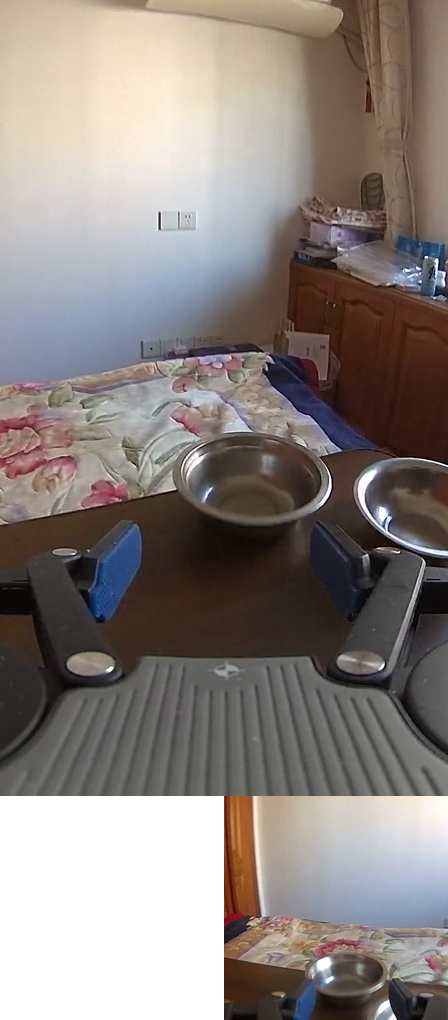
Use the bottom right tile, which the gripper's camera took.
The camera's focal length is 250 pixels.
What distance is there between the spot at (256, 830) and the deeper bowl at (347, 975) in metres? Digits only. 2.30
Find the depth of the deeper bowl at (347, 975). [metres] Digits only. 0.42
Of the spot at (430, 941) and the spot at (243, 877), which has the smaller depth? spot at (430, 941)
What's the depth to the spot at (376, 1014) in metres? Digits only. 0.28
Say the depth of the spot at (267, 832). [metres] Digits only. 2.33
Which is the more distant of the spot at (395, 799) and the spot at (256, 830)? spot at (256, 830)
Where along the depth axis is the spot at (412, 937), counting from the camera in metres? Digits only. 1.25
how far apart the spot at (376, 1014) and the spot at (412, 937)
[metres] Digits only. 1.02
